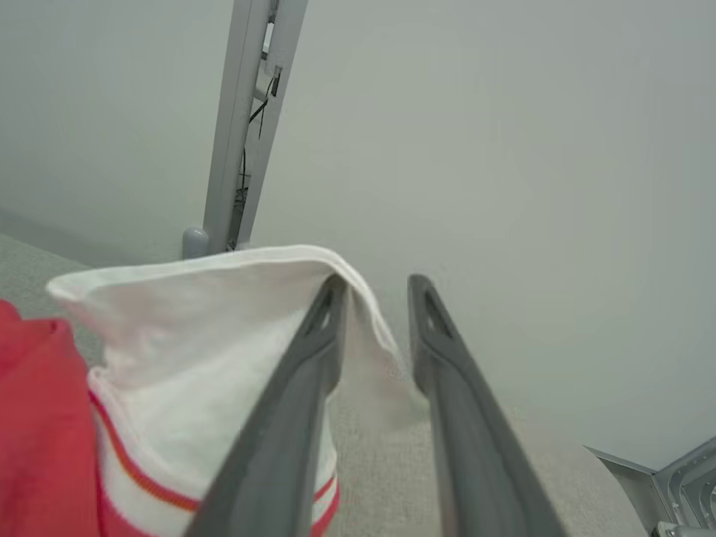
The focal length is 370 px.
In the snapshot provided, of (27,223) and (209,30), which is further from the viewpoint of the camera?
(27,223)

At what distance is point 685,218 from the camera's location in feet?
1.506

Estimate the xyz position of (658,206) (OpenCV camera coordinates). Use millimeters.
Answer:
(403, -83, 457)

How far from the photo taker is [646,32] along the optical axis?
1.187 ft

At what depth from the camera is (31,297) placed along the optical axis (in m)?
0.289

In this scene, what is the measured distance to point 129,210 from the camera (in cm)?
55.3

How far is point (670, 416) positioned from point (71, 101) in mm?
1103

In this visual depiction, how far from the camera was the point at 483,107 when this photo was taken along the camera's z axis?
427mm

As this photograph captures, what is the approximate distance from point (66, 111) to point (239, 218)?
0.816 feet

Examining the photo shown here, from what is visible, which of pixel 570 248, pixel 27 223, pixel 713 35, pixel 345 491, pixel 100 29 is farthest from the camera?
pixel 27 223

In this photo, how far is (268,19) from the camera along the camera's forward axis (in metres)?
0.415

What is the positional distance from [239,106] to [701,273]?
688 mm

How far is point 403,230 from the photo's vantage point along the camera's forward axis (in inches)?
20.79

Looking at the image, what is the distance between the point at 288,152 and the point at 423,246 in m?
0.229

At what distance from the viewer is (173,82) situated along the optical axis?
45.1cm

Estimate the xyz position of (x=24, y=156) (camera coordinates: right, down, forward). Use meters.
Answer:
(-0.465, -0.155, 0.519)

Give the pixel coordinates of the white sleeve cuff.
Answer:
(204, 335)

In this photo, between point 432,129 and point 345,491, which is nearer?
point 345,491
